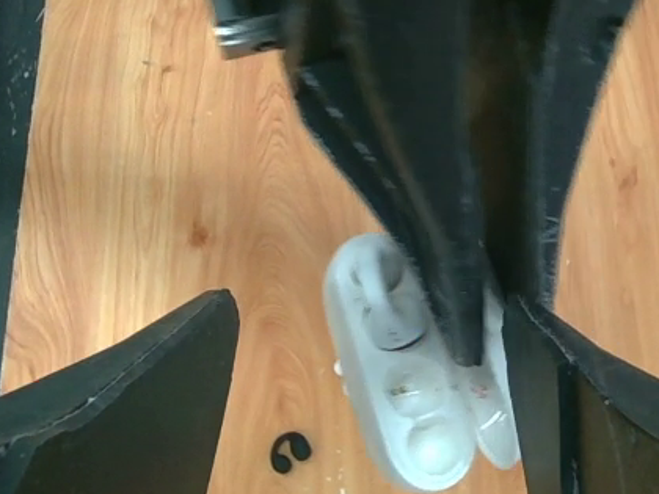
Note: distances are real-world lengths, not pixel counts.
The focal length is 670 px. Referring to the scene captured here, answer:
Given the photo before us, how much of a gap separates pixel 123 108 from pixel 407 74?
0.429 meters

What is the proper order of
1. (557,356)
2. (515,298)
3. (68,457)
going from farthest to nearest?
(515,298) > (557,356) > (68,457)

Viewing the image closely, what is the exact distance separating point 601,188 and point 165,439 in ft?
1.668

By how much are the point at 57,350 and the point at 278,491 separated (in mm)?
167

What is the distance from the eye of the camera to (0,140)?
0.486 meters

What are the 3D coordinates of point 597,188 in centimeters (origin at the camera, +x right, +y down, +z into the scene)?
(22.3, -4.8, 54.0)

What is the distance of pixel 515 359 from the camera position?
5.48 inches

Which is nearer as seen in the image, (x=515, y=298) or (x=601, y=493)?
(x=601, y=493)

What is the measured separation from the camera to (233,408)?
0.452 m

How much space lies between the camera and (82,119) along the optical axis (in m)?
0.491

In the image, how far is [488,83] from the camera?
0.132 meters

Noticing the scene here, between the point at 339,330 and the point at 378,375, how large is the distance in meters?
0.018

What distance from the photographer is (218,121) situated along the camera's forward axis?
19.93 inches

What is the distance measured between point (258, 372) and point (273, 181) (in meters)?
0.138

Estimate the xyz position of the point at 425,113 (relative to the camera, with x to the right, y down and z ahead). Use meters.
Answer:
(0.017, -0.023, 0.113)

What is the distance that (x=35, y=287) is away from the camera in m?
0.455

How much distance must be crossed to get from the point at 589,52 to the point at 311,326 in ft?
1.234

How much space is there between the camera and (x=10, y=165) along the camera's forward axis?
18.97 inches

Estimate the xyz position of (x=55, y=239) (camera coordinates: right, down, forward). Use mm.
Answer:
(-180, -6, 465)

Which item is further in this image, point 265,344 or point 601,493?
point 265,344

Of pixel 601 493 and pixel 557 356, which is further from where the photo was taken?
pixel 557 356

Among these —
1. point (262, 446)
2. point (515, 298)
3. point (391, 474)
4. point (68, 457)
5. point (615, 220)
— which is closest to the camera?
point (68, 457)

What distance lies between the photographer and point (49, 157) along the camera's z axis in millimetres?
480
